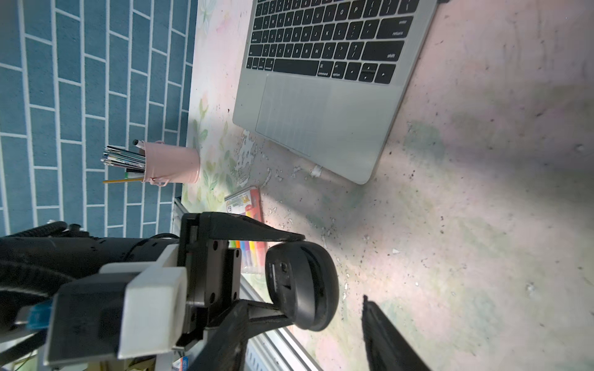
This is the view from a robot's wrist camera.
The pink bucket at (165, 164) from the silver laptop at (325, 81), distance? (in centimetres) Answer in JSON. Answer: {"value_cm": 43.4}
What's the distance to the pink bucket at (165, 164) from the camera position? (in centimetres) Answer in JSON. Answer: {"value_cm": 49.9}
